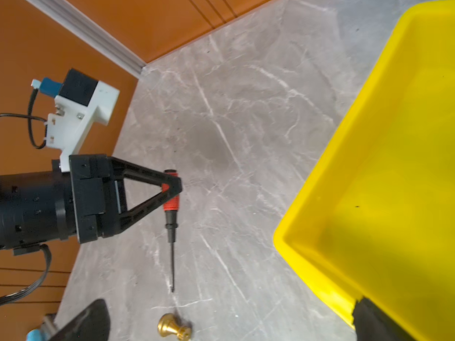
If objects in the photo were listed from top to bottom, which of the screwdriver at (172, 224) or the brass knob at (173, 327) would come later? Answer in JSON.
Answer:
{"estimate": "the brass knob"}
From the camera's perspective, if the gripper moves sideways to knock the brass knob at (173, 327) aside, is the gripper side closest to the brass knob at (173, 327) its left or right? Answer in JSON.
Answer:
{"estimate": "left"}
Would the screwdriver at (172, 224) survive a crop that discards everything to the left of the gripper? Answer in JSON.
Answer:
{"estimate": "no"}
